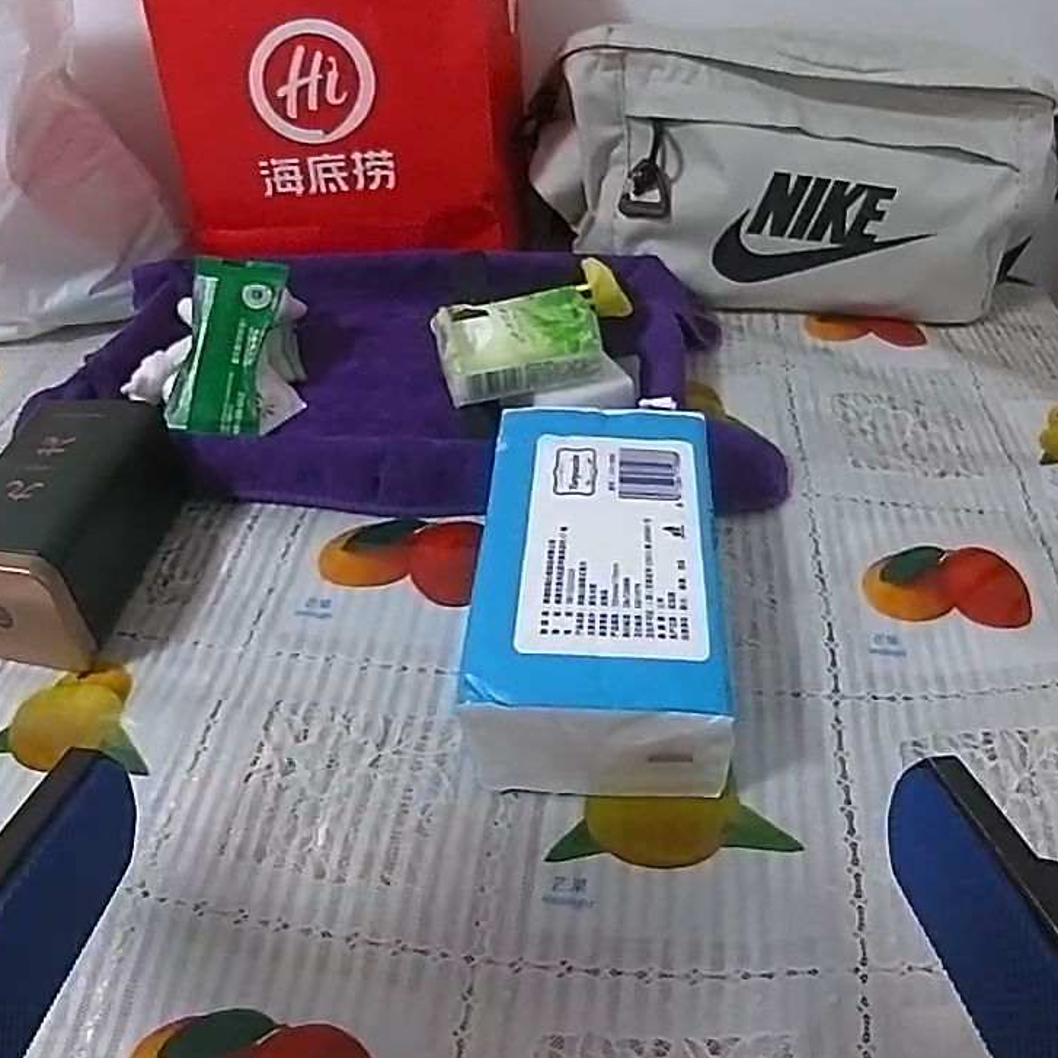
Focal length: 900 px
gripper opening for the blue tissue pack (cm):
8.5
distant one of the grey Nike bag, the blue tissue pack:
grey Nike bag
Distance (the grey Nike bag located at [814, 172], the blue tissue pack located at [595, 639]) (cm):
36.3
